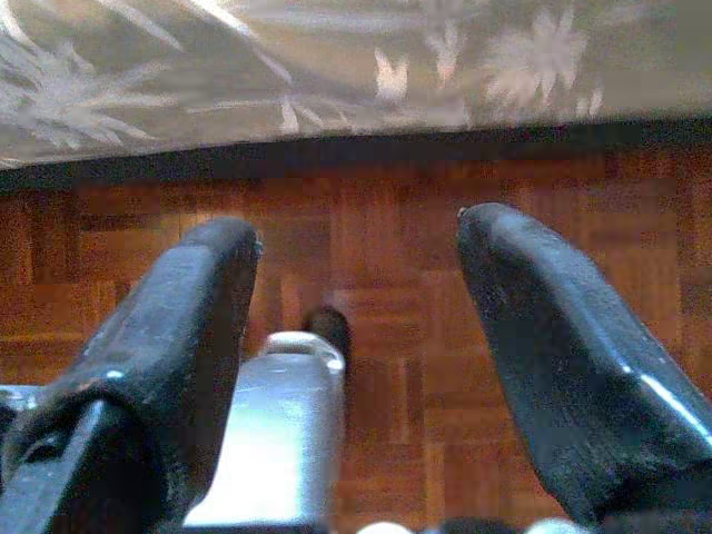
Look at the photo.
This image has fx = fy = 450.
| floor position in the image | column 389, row 366 |
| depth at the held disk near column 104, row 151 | Not found. |
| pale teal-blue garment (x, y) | Not in this picture. |
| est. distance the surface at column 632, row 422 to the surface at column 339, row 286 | 616 millimetres. |
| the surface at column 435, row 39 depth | 324 millimetres. |
